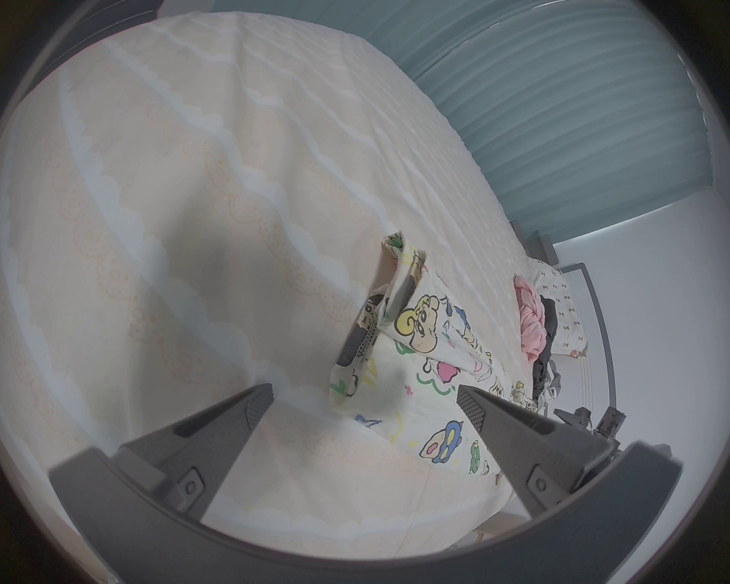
Q: Which object, pixel (290, 390) or pixel (486, 250), has more distance to the camera?
A: Pixel (486, 250).
Q: Please verify whether the lens is less than 7 cm from pixel (388, 229).
A: No.
Q: Pixel (198, 196) or pixel (450, 318), farther from camera?
A: Pixel (450, 318).
Q: Looking at this photo, is pixel (335, 158) farther from the camera than pixel (241, 202)?
A: Yes.
Q: Quick check: how far is pixel (198, 196) from pixel (290, 390)? [centimeters] Roughly is fine.
A: 11 cm.
